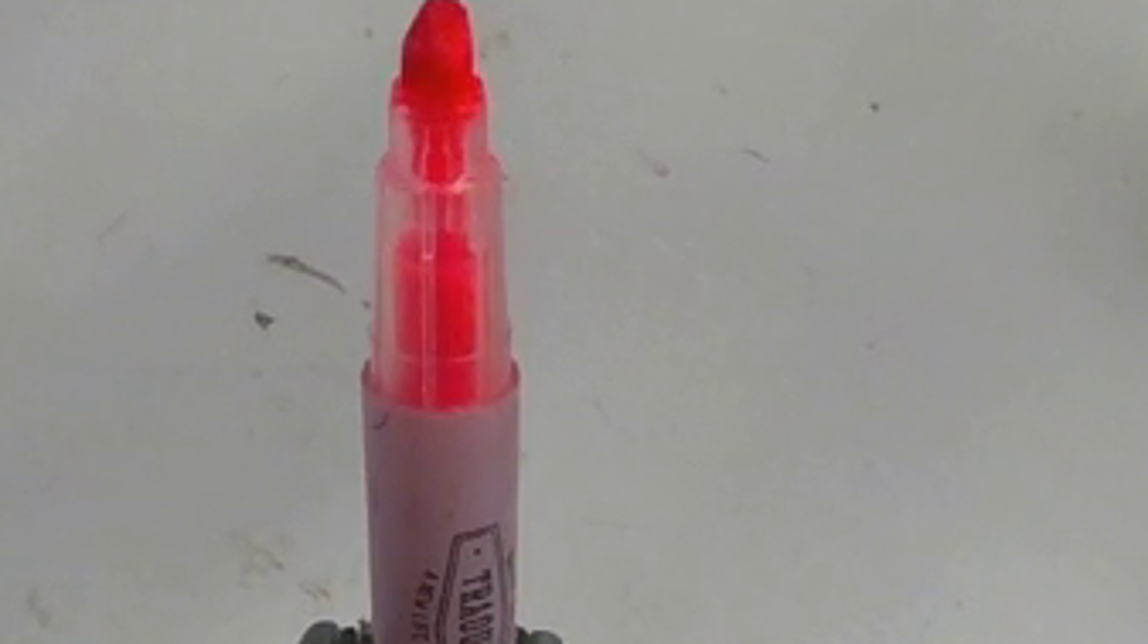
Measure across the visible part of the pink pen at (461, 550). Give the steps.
True size ≈ 1.0 cm
Opposite edges: (373, 550), (512, 550)
Apparent size = 512 - 373 = 139 px
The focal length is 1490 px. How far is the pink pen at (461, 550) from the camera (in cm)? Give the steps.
Distance from the camera = focal length × true size / apparent size = 1490 × 1.0 / 139 = 10.7 cm
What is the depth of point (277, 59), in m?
0.337
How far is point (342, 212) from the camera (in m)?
0.325
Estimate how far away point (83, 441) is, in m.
0.283
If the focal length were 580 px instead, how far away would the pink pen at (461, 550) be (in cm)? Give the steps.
Distance from the camera = focal length × true size / apparent size = 580 × 1.0 / 139 = 4.2 cm
